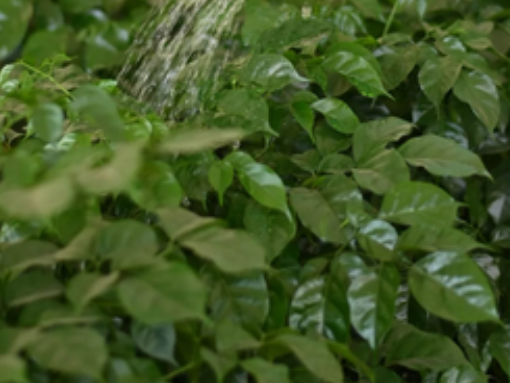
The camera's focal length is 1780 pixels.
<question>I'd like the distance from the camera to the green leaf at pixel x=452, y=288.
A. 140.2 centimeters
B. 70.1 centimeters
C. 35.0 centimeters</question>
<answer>A.</answer>
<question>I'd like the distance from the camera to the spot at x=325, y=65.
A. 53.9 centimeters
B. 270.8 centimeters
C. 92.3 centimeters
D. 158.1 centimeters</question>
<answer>D.</answer>
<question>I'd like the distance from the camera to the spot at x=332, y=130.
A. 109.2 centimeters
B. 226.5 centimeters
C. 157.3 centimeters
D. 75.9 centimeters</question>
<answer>C.</answer>
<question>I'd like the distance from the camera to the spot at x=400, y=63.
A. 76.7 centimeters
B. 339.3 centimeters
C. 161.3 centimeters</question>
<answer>C.</answer>
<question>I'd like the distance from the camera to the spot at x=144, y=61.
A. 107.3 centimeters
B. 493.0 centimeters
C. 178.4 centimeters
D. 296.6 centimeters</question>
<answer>C.</answer>
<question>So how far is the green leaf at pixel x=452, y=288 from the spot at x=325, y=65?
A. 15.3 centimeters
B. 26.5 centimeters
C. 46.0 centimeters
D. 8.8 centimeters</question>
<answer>B.</answer>
